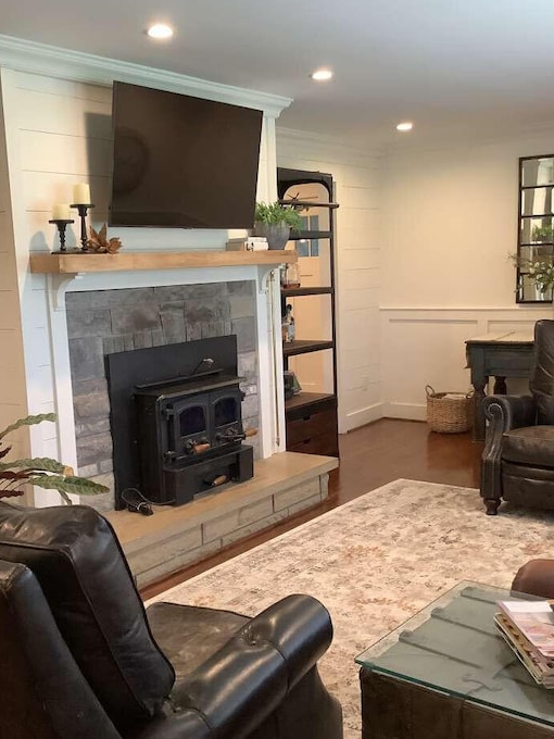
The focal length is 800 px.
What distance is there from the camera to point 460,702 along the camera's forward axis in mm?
1741

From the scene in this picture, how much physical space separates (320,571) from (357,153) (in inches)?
165

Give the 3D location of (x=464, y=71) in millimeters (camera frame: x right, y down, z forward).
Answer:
(1002, -1596, 4357)

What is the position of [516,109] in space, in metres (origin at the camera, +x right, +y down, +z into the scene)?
(1.64, -1.78, 5.59)

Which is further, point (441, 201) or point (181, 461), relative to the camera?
point (441, 201)

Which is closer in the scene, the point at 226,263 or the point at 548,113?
the point at 226,263

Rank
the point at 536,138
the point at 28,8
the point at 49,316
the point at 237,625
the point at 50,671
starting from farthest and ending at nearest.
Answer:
the point at 536,138
the point at 49,316
the point at 28,8
the point at 237,625
the point at 50,671

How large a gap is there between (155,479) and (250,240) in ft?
4.87

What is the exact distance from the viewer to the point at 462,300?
688 centimetres

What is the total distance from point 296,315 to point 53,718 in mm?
5752

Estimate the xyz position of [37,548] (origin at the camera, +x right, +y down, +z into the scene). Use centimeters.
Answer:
(-40, 30, 130)

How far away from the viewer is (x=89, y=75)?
148 inches

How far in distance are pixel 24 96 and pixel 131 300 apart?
108 cm

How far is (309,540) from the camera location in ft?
13.4

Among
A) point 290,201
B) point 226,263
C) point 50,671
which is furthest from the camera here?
point 290,201

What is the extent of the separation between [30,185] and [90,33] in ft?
2.27

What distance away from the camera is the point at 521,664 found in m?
1.86

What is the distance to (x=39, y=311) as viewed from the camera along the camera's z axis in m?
3.57

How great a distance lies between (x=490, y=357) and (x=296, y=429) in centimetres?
180

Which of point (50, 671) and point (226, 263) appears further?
point (226, 263)

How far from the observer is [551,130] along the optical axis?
20.7ft

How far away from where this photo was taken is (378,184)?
712 centimetres

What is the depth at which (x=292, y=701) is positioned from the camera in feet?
6.11
